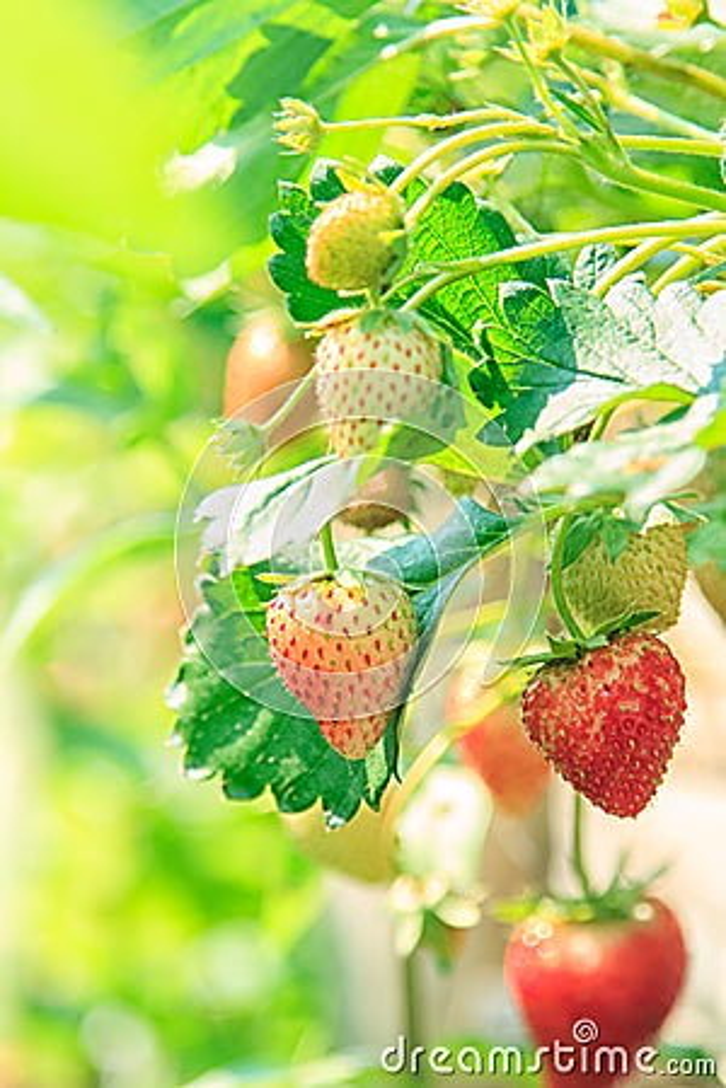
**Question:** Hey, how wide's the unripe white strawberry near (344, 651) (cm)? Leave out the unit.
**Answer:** 2.6

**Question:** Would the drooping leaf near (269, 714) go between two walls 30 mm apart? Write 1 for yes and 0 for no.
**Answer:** 0

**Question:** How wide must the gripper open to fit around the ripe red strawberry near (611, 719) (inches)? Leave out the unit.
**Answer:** 1.3

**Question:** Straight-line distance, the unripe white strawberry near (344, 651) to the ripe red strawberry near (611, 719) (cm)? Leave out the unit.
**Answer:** 5.8

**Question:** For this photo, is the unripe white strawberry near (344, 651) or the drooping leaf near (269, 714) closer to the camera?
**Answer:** unripe white strawberry

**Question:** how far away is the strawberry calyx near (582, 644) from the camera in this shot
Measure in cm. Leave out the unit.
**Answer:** 55.8

